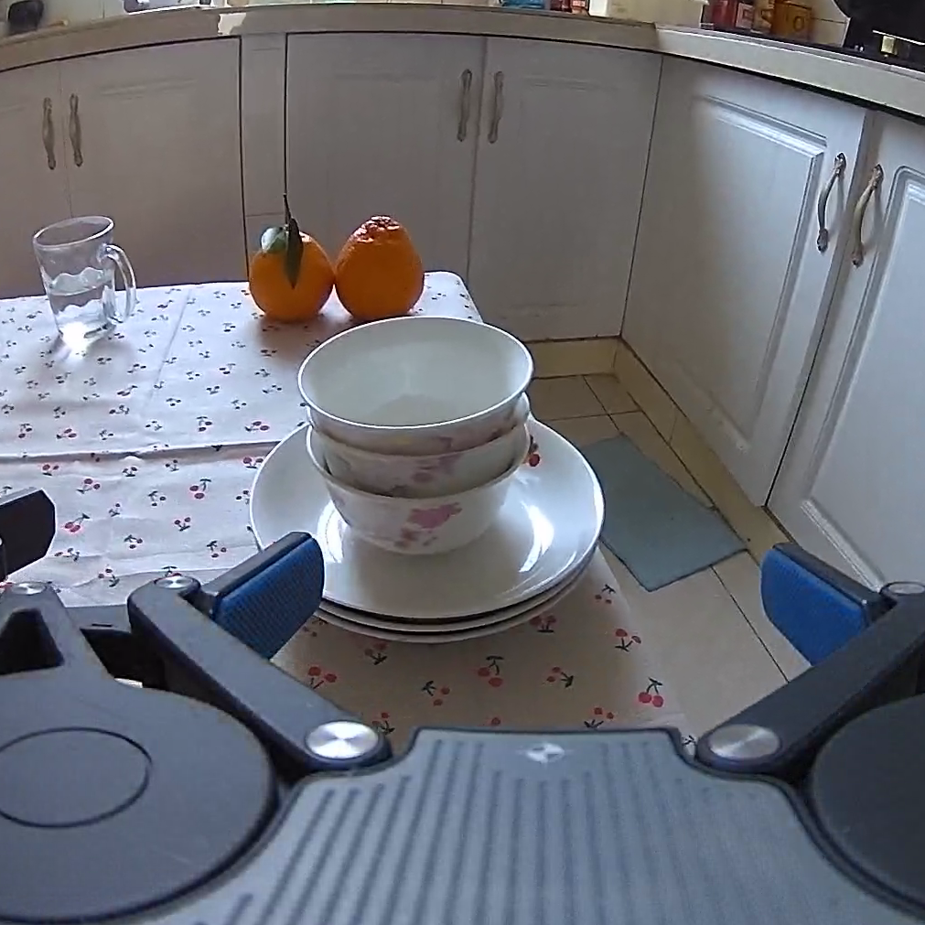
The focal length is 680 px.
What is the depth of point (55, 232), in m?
0.491
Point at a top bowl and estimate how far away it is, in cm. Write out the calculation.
Pixel: (413, 383)
Opposite edges: (298, 385), (526, 385)
Size in pixels = 526 - 298 = 228 px
Physical size ≈ 10.7 cm
Depth = focal length × physical size / size in pixels = 680 × 10.7 / 228 = 31.9 cm
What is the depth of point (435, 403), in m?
0.336
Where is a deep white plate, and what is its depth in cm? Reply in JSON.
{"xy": [550, 520], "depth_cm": 35.7}
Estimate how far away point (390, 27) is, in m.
1.077
